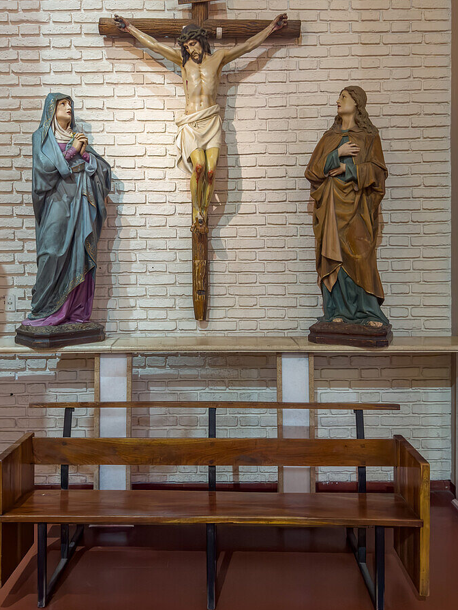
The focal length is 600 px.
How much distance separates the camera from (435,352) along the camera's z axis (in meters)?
3.35

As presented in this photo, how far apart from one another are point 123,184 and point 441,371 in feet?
7.32

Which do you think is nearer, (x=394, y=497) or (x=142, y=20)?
(x=394, y=497)

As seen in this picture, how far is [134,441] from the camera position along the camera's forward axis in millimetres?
2719

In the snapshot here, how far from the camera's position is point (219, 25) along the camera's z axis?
3.37 metres

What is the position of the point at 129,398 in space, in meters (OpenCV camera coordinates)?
(-0.52, 0.49, 3.11)

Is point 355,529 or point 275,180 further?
point 275,180

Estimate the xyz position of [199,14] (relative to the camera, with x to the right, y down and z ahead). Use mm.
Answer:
(-172, -1683, 3370)

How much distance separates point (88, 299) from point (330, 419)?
5.32ft

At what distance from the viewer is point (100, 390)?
3.12 metres

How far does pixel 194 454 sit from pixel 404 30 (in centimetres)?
274

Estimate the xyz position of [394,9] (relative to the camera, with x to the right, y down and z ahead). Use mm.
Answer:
(992, -1771, 3506)

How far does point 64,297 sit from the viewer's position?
3197 millimetres

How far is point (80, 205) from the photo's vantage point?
3165mm

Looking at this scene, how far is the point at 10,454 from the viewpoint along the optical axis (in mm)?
2386

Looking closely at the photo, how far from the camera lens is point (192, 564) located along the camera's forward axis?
2815 millimetres

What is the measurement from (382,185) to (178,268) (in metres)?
1.28

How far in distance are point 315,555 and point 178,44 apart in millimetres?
2832

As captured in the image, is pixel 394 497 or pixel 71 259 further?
pixel 71 259

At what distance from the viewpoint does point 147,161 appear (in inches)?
140

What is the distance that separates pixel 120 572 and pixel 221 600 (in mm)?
507
